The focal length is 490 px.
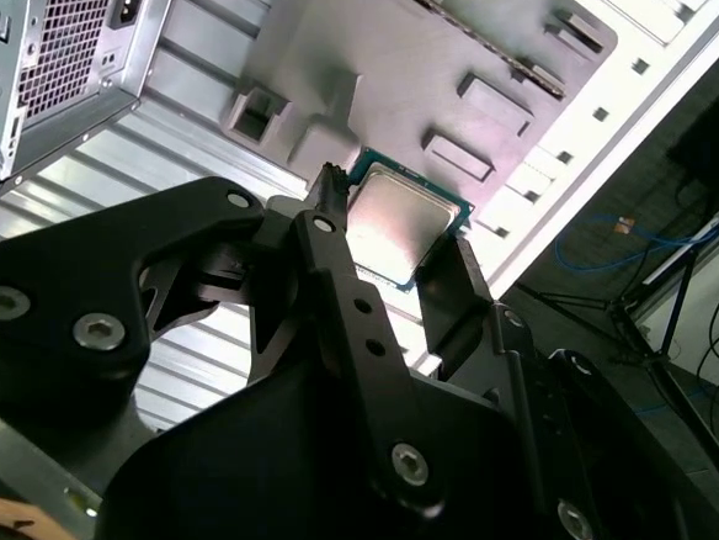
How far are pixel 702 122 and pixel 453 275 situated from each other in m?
1.38

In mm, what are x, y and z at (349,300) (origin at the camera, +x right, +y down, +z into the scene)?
(-2, 5, 89)

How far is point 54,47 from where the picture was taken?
245 mm

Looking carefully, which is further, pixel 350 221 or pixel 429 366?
pixel 429 366

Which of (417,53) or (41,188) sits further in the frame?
(41,188)

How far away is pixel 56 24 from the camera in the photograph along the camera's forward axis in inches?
9.27

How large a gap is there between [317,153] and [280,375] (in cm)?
17.6

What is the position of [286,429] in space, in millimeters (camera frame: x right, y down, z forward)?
(-10, 23, 70)

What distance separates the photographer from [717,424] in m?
1.65

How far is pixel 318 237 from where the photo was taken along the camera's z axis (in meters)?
0.11

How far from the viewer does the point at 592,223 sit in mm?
1364

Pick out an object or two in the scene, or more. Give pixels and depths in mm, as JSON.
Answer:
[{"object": "cpu", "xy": [401, 222], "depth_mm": 150}, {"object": "grey moulded fixture", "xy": [454, 51], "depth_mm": 339}]

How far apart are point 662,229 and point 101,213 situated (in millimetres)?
1568

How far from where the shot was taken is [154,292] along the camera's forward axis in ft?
0.30

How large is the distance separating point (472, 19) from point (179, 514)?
1.151 ft

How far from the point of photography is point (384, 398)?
7.3cm

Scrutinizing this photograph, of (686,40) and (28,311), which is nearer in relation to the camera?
(28,311)

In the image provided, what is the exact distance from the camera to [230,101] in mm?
369
